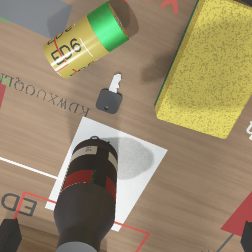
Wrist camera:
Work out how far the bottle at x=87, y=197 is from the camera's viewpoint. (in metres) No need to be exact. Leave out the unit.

0.20

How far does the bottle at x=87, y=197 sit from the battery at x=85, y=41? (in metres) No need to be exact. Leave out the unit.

0.12

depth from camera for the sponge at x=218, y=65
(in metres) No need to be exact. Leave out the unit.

0.22

